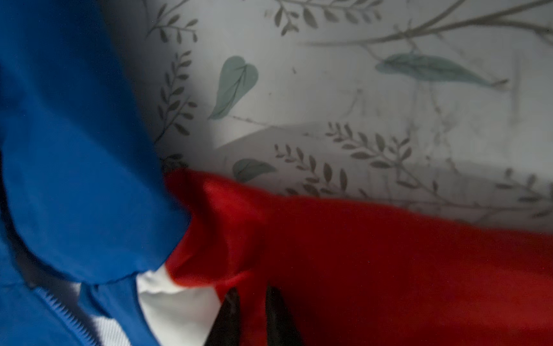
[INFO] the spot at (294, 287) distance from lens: 0.086 meters
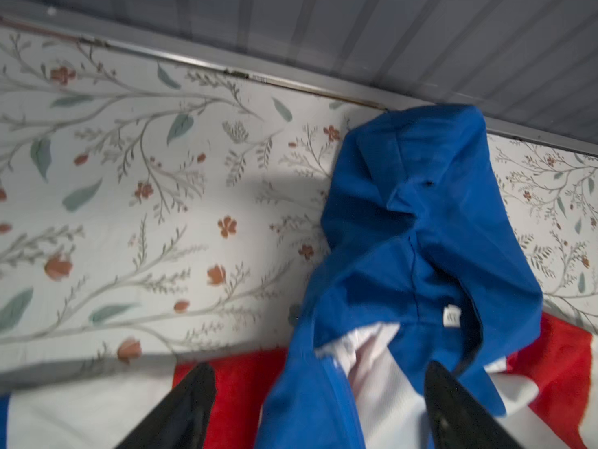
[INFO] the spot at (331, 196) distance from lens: 0.271 meters
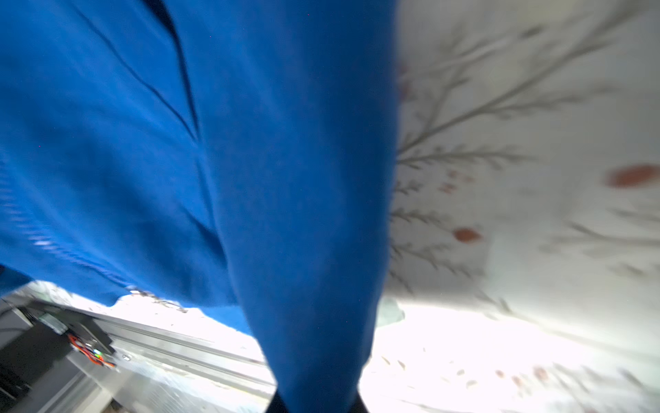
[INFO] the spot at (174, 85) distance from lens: 0.070 meters
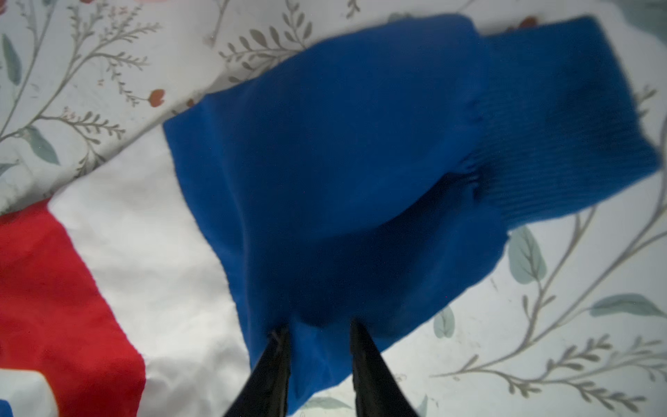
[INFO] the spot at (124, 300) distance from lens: 0.142 meters
